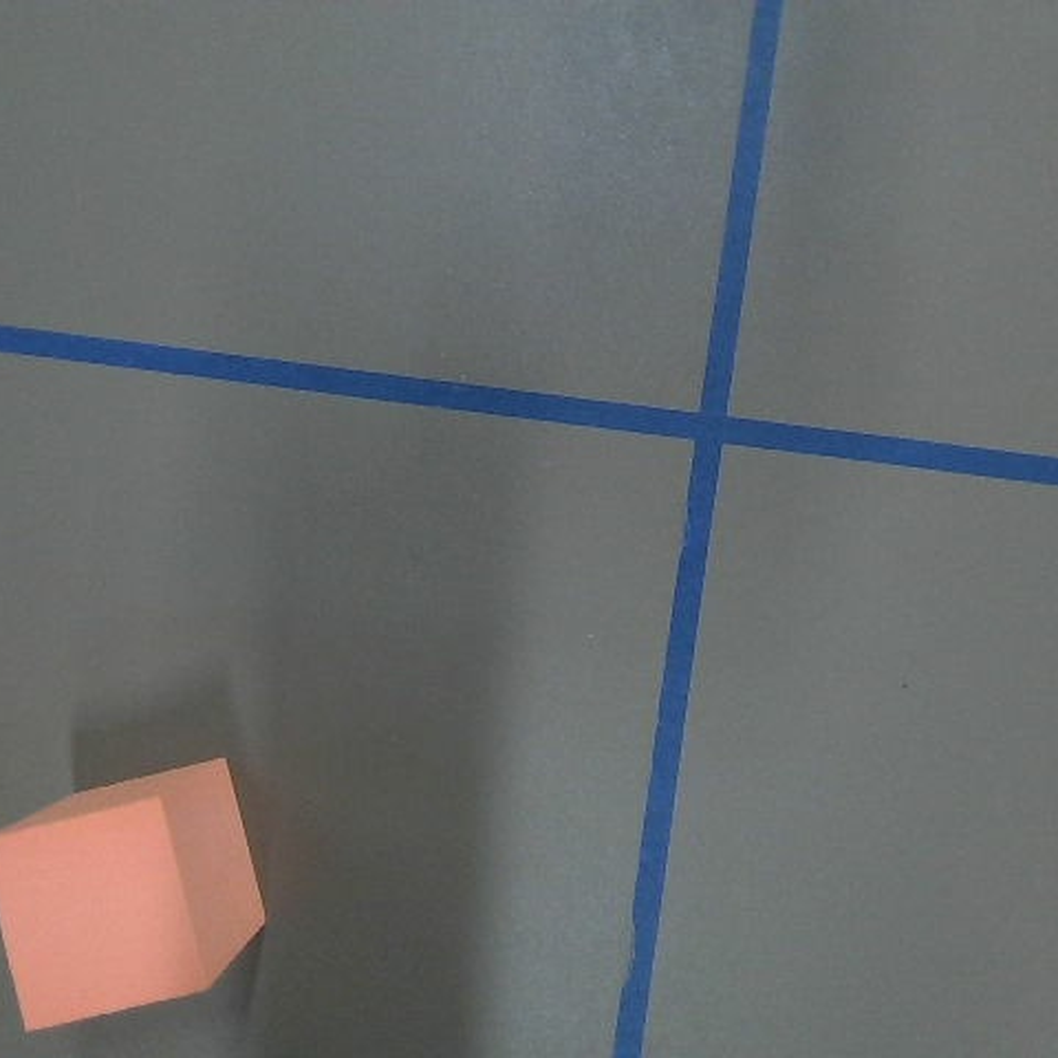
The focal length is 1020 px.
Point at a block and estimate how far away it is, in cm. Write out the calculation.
Pixel: (124, 891)
Opposite edges: (1, 926), (252, 864)
Apparent span = √((252 - 1)² + (926 - 864)²) = 259 px
Real span ≈ 8.2 cm
Depth = focal length × real span / apparent span = 1020 × 8.2 / 259 = 32.3 cm
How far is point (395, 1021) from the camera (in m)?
0.373
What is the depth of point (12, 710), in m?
0.383
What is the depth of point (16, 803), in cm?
38.2
